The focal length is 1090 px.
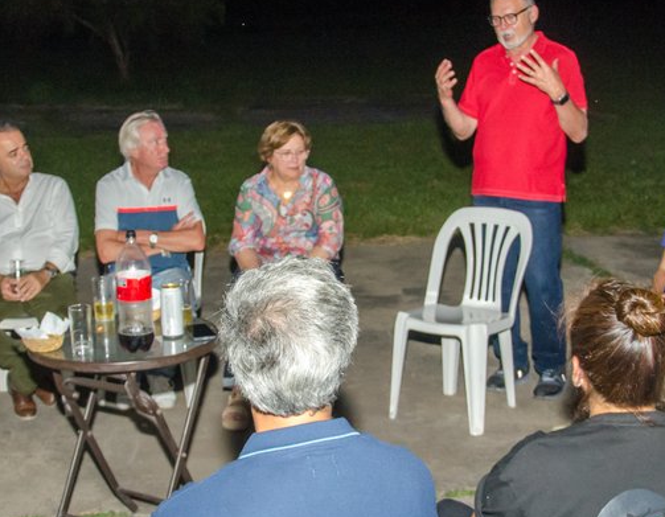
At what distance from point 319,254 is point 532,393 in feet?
3.88

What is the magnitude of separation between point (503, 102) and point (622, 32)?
98.7 feet

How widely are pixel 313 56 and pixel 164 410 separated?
84.0ft

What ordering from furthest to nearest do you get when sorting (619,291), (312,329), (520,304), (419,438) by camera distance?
(520,304), (419,438), (619,291), (312,329)

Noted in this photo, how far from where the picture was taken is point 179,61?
1085 inches

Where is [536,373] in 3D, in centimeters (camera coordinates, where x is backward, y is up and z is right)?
(-532, -56, 98)

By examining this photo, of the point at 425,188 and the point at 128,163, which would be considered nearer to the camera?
the point at 128,163

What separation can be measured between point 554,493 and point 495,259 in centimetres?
292

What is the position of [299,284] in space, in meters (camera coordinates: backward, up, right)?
(-2.08, -0.05, -0.06)

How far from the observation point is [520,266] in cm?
494

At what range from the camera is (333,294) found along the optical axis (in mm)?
2097

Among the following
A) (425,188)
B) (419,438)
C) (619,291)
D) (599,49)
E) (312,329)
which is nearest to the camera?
(312,329)

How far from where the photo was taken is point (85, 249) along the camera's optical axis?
26.1 ft

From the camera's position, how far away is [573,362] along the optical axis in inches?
95.1

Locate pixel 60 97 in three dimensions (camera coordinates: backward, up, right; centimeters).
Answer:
(-2224, 333, -562)

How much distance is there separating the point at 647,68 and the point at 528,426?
23740mm

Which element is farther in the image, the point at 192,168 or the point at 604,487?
the point at 192,168

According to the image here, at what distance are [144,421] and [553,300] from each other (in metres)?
1.94

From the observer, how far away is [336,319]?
6.75ft

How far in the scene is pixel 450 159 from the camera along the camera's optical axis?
12614mm

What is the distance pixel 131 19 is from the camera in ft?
87.9

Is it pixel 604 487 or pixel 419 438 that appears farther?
pixel 419 438

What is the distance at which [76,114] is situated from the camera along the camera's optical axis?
19.2 m
